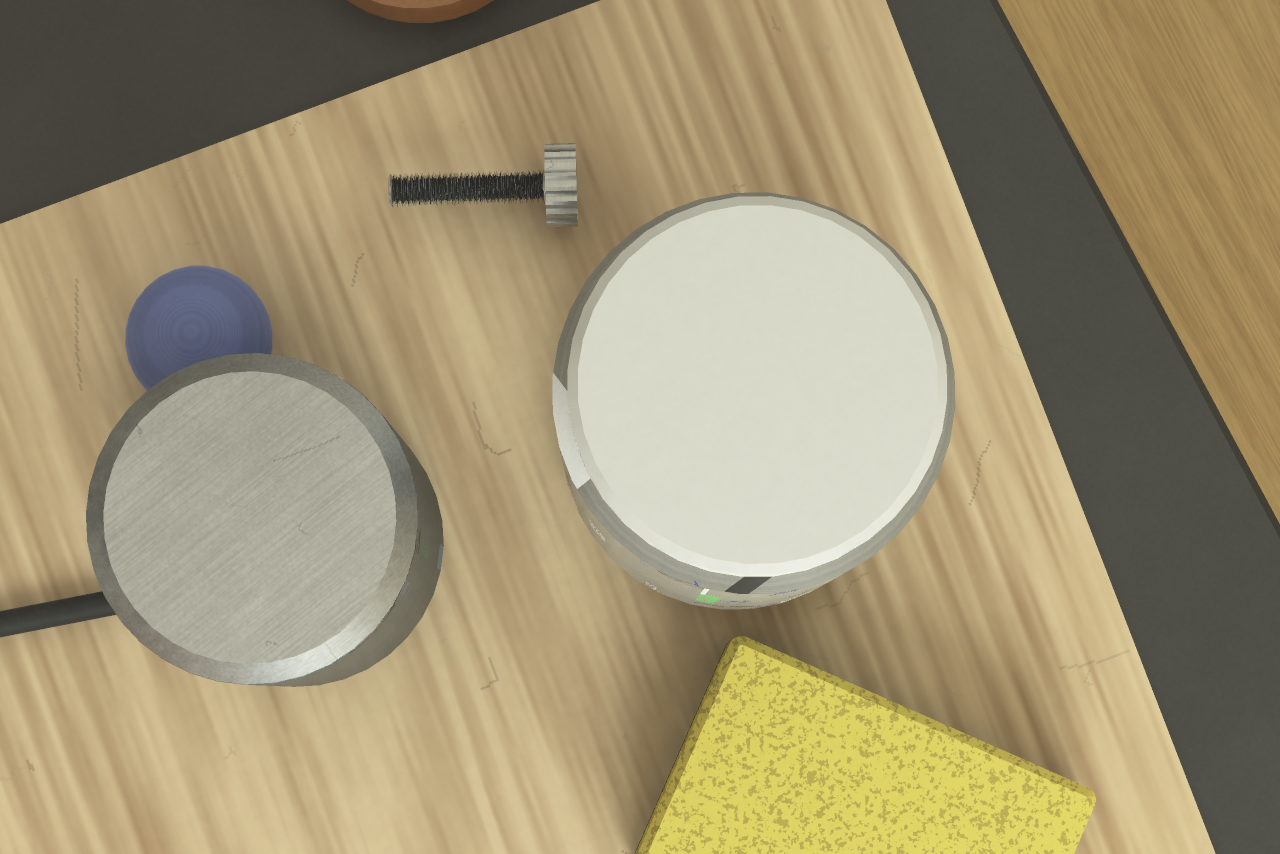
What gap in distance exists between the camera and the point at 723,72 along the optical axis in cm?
88.0

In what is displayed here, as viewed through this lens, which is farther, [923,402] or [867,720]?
[867,720]

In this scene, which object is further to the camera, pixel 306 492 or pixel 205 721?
pixel 205 721

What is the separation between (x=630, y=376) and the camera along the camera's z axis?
721 mm

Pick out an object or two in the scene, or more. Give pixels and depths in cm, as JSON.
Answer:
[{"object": "ball", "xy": [193, 322], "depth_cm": 84.1}, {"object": "can", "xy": [263, 524], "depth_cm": 74.9}]

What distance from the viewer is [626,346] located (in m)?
0.72

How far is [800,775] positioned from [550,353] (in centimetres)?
11.6

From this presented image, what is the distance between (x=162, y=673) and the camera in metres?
0.87

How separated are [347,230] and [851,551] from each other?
0.625 feet

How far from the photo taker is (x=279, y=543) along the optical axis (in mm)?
749

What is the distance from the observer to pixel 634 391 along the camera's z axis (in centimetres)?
72.1

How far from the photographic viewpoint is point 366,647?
0.78 meters

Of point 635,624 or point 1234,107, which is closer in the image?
point 635,624

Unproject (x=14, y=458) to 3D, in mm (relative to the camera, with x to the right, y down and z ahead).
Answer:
(-144, 7, 872)

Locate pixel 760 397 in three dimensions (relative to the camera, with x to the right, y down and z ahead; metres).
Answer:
(0.023, -0.006, 0.721)

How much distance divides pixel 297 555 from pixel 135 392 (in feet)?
0.45

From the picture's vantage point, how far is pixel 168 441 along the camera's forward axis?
2.462 feet

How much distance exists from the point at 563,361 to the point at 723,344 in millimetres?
36
